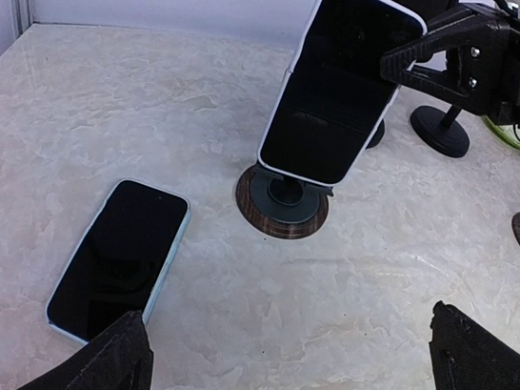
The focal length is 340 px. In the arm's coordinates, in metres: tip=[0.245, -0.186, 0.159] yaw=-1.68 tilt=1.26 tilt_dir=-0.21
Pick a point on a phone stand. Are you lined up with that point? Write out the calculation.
Phone stand: at (283, 206)
Where the gripper would land, going straight down: (223, 387)
Gap right in the image ≈ 0.041 m
Gap up in the image ≈ 0.165 m
Image right, in the arm's axes = (cos(yaw), sin(yaw)) = (cos(-1.68), sin(-1.68)) = (-0.109, -0.994)
Image up, in the arm's axes = (-sin(yaw), cos(yaw)) = (0.994, -0.109)
Move = gap right × image right + gap up × image up = 0.041 × (-0.109, -0.994) + 0.165 × (0.994, -0.109) = (0.160, -0.059) m
Goal = tip + move = (0.245, -0.186) + (0.160, -0.059) = (0.405, -0.245) m
Distance to move = √(0.160² + (-0.059)²) = 0.171 m
Lined up (within 0.02 m)? 0.171 ≥ 0.02, so no
